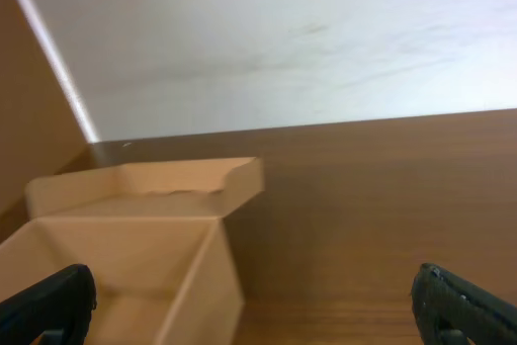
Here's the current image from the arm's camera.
the box at (x=126, y=218) left-right offset - left by 11.5 centimeters
axial distance tip to the box at (x=126, y=218) - 16.8 centimeters
